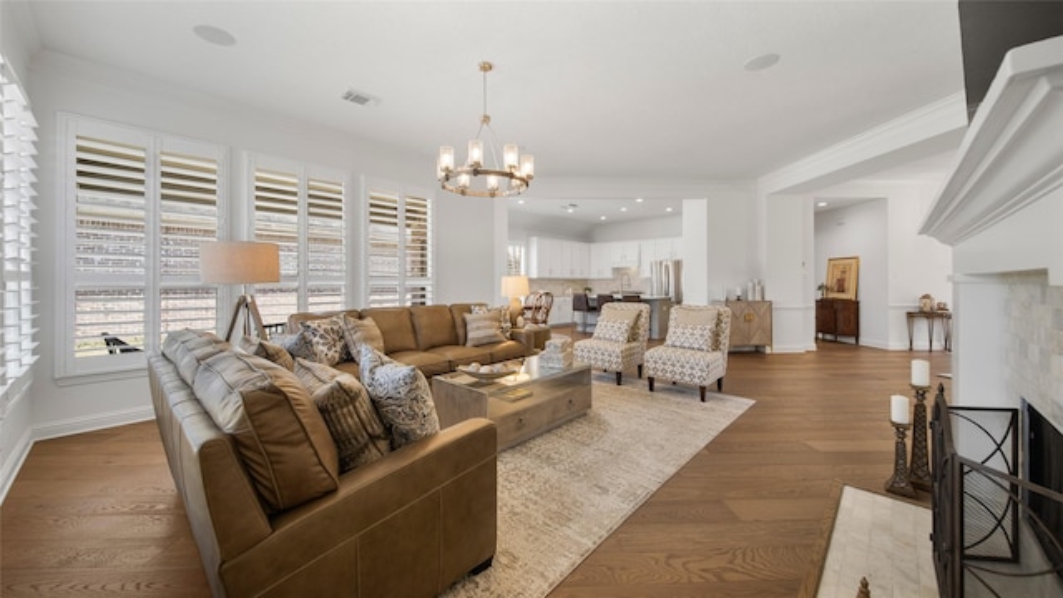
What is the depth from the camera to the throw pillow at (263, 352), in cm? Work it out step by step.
Edges: (240, 339), (294, 362)
Real size across the line of sight ≈ 27.5 cm
Size in the image = √((294 - 240)² + (362 - 339)²) = 59 px
Focal length ≈ 420 px
Distance = focal length · real size / size in the image = 420 · 27.5 / 59 = 195.8 cm
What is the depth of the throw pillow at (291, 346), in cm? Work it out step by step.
Edges: (273, 334), (314, 360)
Real size across the line of sight ≈ 30.8 cm
Size in the image = √((314 - 273)² + (360 - 334)²) = 49 px
Distance = focal length · real size / size in the image = 420 · 30.8 / 49 = 264.0 cm
